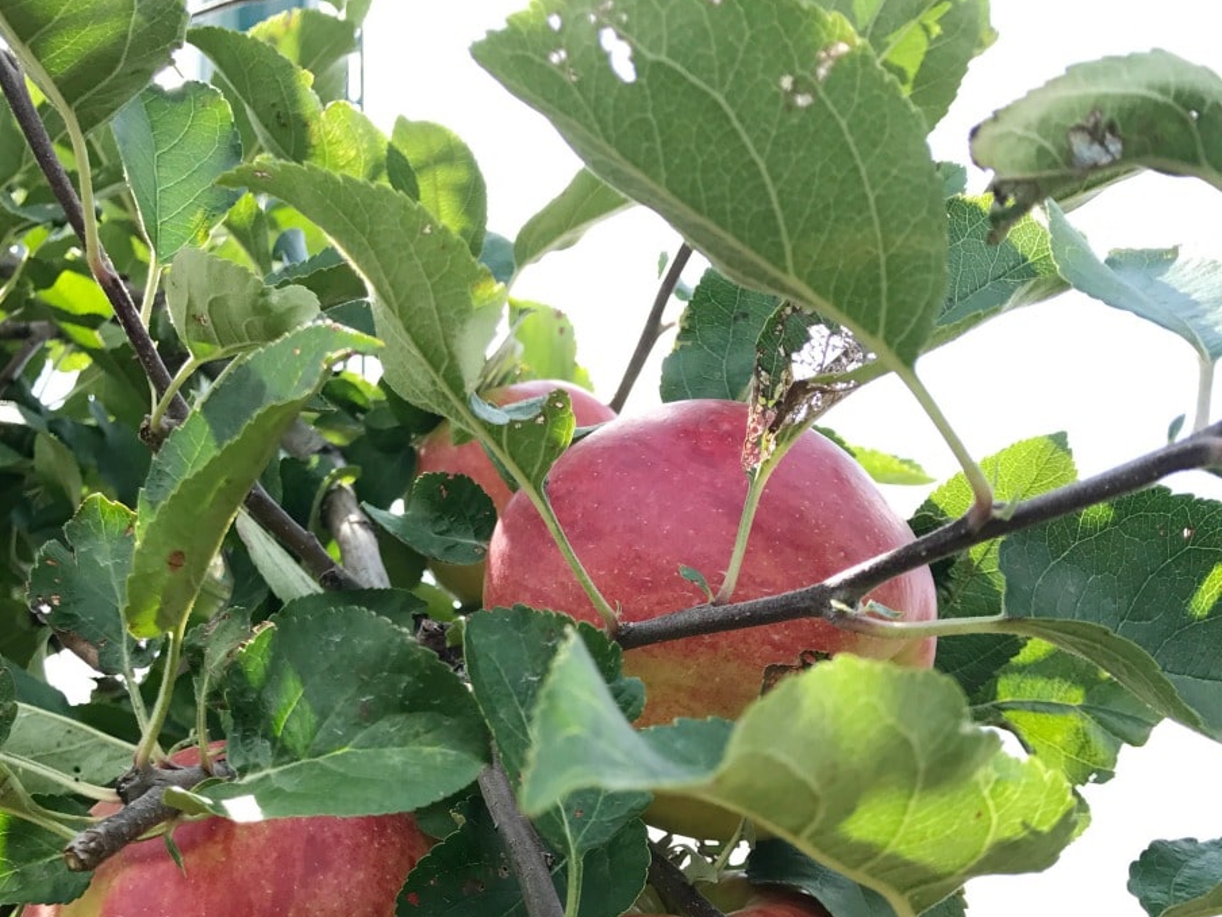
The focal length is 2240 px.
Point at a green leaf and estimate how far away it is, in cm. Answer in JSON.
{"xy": [826, 771], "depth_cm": 29.6}
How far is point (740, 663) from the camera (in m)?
0.423
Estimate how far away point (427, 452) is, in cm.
56.5
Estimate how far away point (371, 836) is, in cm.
42.4
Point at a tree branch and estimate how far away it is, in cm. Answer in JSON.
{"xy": [125, 296], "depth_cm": 41.0}
